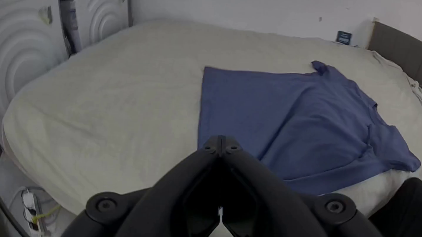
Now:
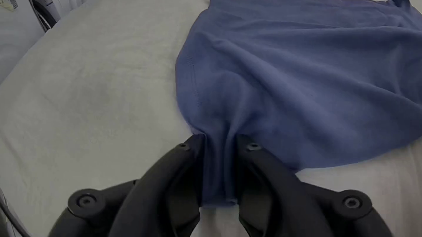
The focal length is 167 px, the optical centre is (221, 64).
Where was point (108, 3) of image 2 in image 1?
[133, 51]
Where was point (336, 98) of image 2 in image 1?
[252, 116]
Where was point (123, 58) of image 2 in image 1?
[162, 93]
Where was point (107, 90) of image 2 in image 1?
[158, 105]
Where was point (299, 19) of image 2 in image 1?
[245, 85]
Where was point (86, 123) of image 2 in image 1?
[149, 117]
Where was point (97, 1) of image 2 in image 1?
[119, 44]
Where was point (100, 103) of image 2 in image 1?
[156, 110]
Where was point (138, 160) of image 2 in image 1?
[180, 129]
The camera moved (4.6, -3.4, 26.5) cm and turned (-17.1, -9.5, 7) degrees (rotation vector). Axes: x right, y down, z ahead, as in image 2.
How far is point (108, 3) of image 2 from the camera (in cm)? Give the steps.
Same point in image 1: (133, 51)
Lens distortion: too large to triangulate
Estimated depth: about 38.9 cm
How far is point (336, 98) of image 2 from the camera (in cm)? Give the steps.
Same point in image 1: (252, 116)
Lens distortion: too large to triangulate
Estimated depth: about 12.2 cm
